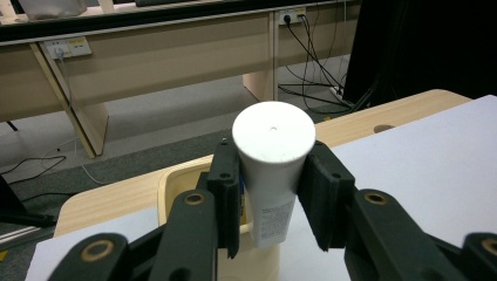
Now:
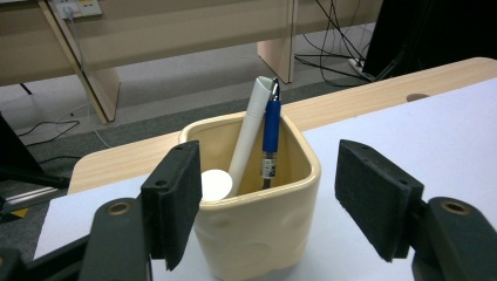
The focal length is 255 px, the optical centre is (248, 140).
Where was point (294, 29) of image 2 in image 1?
[276, 62]
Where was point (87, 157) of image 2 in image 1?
[75, 197]
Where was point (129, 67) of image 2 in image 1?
[118, 101]
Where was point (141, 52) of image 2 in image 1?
[129, 87]
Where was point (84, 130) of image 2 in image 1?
[71, 165]
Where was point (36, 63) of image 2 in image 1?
[24, 101]
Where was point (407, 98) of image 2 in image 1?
[374, 130]
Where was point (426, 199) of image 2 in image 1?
hidden
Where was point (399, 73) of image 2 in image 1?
[374, 101]
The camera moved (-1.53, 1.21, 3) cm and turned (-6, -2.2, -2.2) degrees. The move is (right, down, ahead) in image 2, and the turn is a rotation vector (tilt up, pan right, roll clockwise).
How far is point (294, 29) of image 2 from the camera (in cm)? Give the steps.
Same point in image 1: (276, 62)
Lens distortion: small
Without the rotation = (276, 62) rotated by (6, 2.2, 2.2) degrees = (291, 33)
Shift in y = 33 - 29 = 4 px, too small to triangulate
Estimated depth ≈ 156.0 cm
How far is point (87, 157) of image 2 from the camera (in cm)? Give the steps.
Same point in image 1: (75, 197)
Lens distortion: small
Without the rotation = (75, 197) rotated by (6, 2.2, 2.2) degrees = (90, 162)
Shift in y = 162 - 157 = 5 px, too small to triangulate
Estimated depth ≈ 37.2 cm
